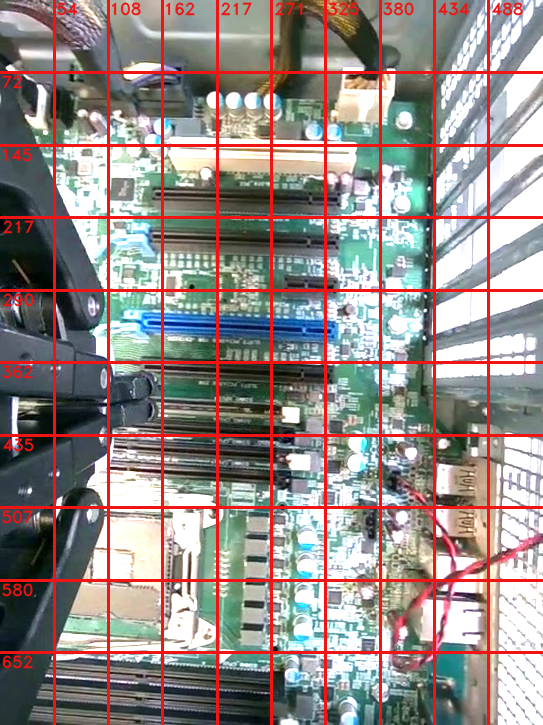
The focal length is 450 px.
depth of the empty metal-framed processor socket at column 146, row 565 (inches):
8.3
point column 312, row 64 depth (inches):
8.1
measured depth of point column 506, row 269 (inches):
5.4
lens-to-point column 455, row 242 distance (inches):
7.2
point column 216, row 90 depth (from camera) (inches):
8.8
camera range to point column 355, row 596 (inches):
8.2
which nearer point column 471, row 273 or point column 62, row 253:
point column 62, row 253
